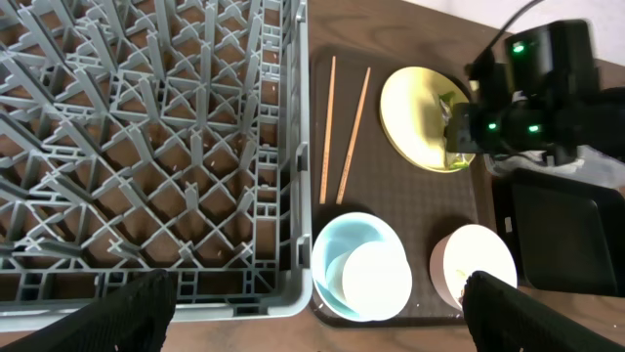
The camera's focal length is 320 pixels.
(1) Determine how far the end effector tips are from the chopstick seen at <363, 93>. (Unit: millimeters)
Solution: around 440 millimeters
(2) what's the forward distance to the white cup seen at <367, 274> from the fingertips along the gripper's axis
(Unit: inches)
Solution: around 7 inches
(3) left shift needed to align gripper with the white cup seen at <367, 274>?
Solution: no
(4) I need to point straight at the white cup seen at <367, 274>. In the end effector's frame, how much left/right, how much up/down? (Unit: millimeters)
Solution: 53 millimeters to the right / 155 millimeters down
